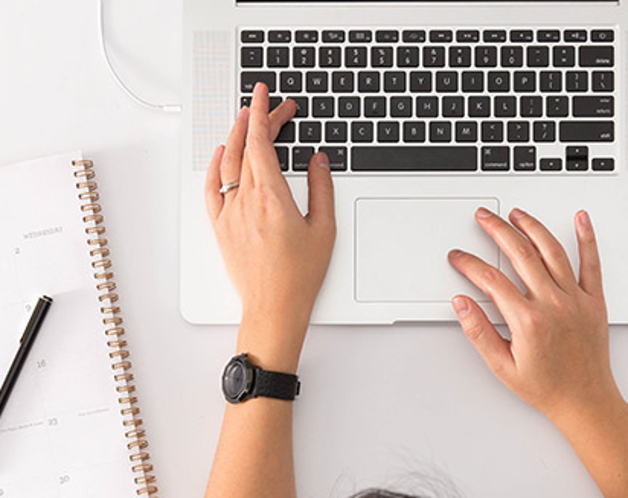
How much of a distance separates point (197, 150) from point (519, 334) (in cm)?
29

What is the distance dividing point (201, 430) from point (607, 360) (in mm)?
327

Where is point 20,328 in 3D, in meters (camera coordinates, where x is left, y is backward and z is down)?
(0.23, -0.86, 0.06)

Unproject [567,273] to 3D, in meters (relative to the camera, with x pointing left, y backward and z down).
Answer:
(-0.20, -0.80, 0.02)

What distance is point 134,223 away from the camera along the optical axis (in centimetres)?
87

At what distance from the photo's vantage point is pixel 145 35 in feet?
2.88

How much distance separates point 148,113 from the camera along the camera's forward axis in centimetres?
87

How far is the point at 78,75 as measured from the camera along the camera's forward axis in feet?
2.89

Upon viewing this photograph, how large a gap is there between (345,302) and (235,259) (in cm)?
9

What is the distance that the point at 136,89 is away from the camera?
0.87m

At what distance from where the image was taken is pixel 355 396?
83cm

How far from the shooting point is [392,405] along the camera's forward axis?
0.83m

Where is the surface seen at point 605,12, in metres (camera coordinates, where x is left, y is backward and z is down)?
(-0.23, -0.81, -0.19)

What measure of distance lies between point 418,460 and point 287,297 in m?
0.16

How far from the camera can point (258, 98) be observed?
82 cm

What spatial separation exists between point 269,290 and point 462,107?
0.68ft

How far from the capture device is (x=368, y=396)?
831mm

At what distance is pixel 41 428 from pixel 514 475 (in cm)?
37
